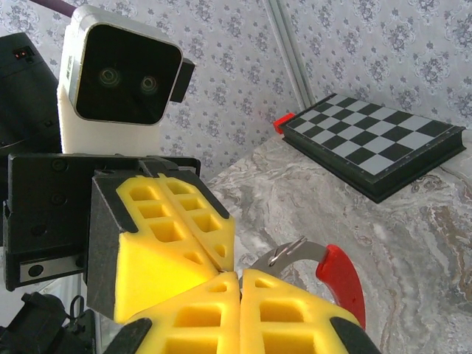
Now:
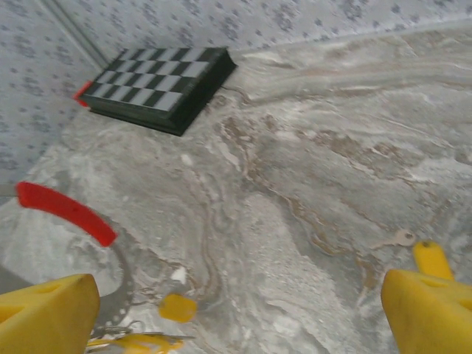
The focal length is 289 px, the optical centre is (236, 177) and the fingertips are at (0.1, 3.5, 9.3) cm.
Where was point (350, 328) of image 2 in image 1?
out of view
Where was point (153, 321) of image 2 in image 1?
out of view
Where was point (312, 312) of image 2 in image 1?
out of view
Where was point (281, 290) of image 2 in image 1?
out of view
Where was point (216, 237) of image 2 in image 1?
[402, 337]
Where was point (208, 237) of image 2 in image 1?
[391, 332]
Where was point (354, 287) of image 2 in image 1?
out of view
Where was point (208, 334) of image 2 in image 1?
out of view
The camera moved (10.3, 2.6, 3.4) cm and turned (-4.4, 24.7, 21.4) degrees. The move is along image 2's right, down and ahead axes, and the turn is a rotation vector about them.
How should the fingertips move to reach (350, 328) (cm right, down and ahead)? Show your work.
Match in image 1: out of view, so can't triangulate
Estimated depth ≈ 23.3 cm
Right of the camera ≈ 9.3 cm
Down from the camera ≈ 12.4 cm
From the fingertips = (right, down, depth) - fingertips = (9.3, 12.4, 23.3) - (0.1, 3.5, 9.3) = (9.2, 8.9, 14.0) cm
If I closed now, would that point be between the fingertips? no
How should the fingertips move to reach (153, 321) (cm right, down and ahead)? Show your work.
Match in image 1: out of view, so can't triangulate
Estimated depth ≈ 30.9 cm
Right of the camera ≈ -9.1 cm
Down from the camera ≈ 15.5 cm
From the fingertips = (right, down, depth) - fingertips = (-9.1, 15.5, 30.9) - (0.1, 3.5, 9.3) = (-9.2, 12.0, 21.6) cm
If I closed now, would that point be between the fingertips? no
